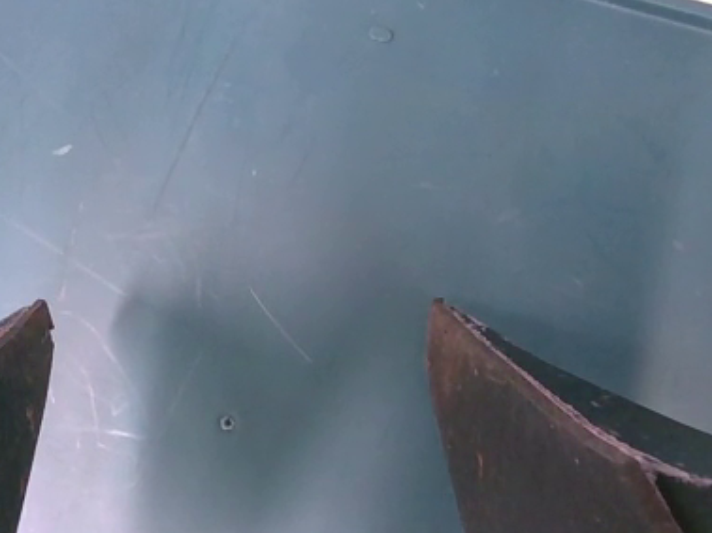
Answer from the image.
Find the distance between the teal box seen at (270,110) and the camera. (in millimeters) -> Approximately 165 millimetres
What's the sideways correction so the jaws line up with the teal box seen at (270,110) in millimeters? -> Right: 7 millimetres
